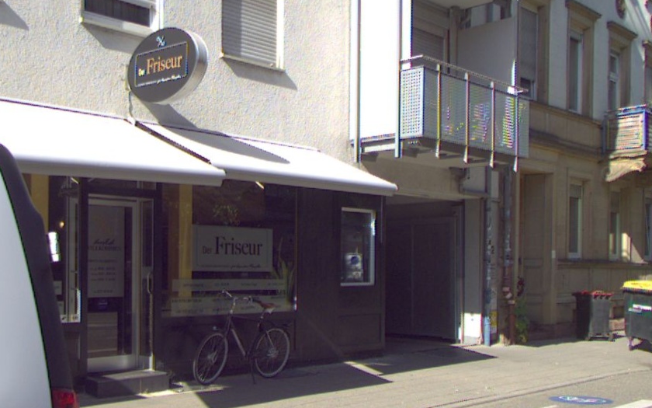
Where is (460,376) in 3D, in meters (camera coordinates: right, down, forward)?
(1.88, 2.37, 11.34)

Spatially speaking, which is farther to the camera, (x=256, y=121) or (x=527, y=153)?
(x=527, y=153)

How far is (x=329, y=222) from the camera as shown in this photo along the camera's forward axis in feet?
39.5

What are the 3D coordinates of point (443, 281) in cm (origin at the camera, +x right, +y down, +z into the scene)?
(231, 153, 1618)

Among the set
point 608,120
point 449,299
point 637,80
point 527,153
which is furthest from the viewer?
point 637,80

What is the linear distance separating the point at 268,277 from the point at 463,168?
525 cm

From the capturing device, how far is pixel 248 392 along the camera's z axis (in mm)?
9184

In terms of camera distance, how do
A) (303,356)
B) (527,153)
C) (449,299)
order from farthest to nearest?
(449,299)
(527,153)
(303,356)

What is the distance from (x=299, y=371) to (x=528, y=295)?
6.78 meters

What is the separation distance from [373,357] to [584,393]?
3.20 meters

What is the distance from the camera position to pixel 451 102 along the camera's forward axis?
12.3 m

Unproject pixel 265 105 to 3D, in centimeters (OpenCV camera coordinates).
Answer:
(-87, -135, 1110)

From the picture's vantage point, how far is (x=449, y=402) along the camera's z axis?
9.47m

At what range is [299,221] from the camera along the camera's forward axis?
454 inches

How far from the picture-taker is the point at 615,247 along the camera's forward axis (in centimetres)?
2113

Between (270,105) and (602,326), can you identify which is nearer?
(270,105)

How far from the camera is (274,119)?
36.8 ft

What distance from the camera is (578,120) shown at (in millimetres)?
18970

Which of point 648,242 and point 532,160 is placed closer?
point 532,160

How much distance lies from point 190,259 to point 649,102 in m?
16.1

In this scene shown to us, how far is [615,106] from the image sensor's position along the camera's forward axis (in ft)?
67.8

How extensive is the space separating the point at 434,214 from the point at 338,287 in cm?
474

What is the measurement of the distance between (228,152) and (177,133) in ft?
2.23
